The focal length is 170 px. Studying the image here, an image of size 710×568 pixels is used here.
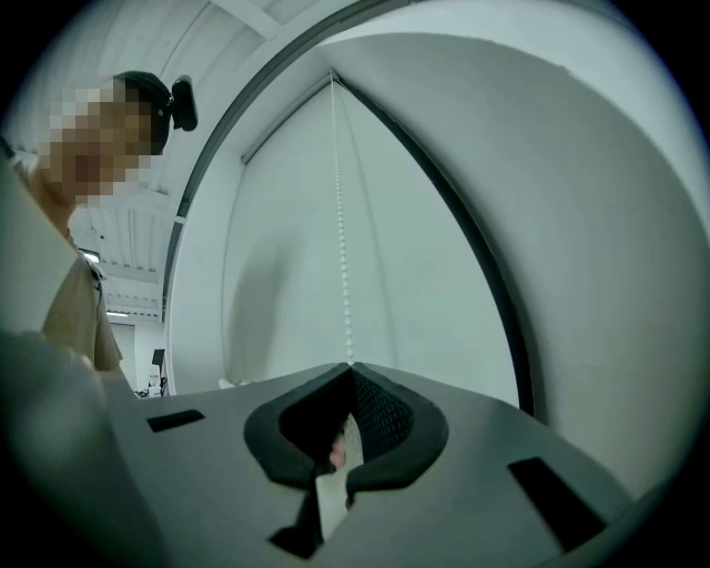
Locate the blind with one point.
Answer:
(290, 244)

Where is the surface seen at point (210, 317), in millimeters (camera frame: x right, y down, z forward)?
(-530, 137, 512)

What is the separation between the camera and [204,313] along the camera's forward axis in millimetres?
499

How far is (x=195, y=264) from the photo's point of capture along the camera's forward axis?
0.518 metres

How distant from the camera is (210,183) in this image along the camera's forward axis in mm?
644

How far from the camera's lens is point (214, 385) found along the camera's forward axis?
0.429m

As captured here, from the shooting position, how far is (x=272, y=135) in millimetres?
740

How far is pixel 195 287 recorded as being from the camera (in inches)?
19.54

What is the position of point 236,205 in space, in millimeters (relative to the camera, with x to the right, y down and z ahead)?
(-581, -383, 709)

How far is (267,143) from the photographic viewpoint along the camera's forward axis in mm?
732

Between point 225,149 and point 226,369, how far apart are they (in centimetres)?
127.6

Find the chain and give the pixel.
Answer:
(344,267)

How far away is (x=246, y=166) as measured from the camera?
2.777 feet
